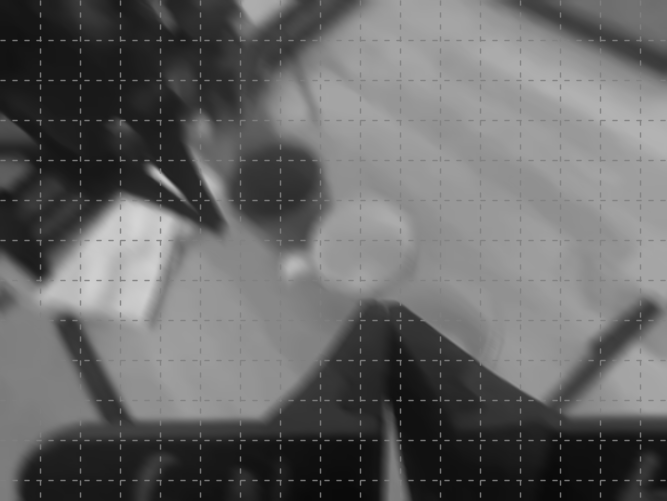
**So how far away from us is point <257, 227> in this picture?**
Around 37.1 centimeters.

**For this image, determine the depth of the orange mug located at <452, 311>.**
Around 33.7 centimeters.

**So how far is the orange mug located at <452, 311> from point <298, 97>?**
Around 43.8 centimeters.

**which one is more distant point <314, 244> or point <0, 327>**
Point <0, 327>.

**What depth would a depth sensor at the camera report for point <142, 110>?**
Around 21.4 centimeters.

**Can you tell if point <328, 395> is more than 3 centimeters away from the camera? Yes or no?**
Yes.

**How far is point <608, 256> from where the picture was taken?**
Around 44.6 centimeters.

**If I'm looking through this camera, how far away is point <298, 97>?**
Around 65.6 centimeters.

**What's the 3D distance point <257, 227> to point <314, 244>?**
Around 4.9 centimeters.

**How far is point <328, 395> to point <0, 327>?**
Around 70.9 centimeters.

